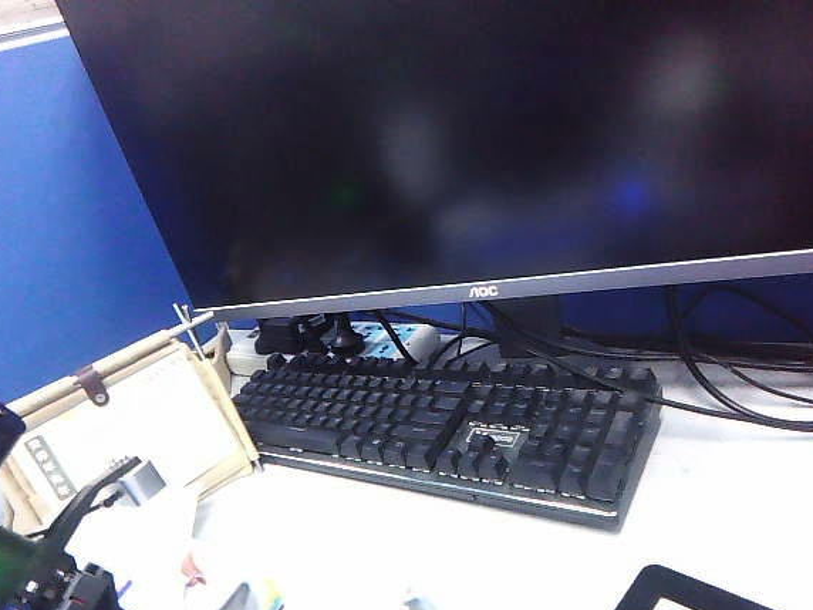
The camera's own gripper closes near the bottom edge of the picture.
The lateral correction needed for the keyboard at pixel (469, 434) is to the right.
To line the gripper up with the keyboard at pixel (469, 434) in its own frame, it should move 71 millimetres to the right and 259 millimetres down.
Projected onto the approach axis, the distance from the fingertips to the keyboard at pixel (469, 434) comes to 347 millimetres.
